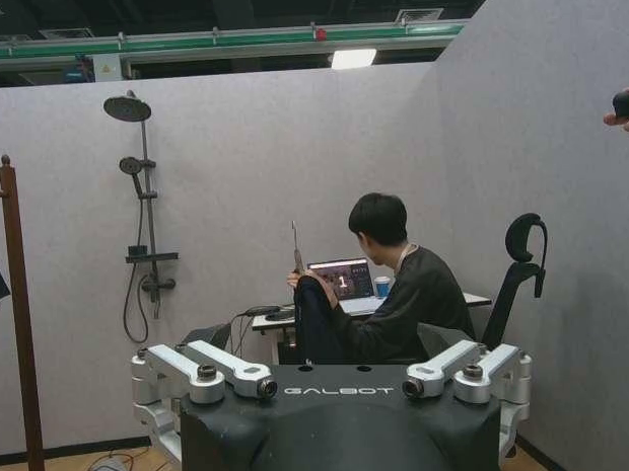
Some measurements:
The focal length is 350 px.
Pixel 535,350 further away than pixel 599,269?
Yes.

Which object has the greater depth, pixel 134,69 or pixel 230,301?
Pixel 134,69.

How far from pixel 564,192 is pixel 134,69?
4.11 m.

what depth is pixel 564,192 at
1.40 m.

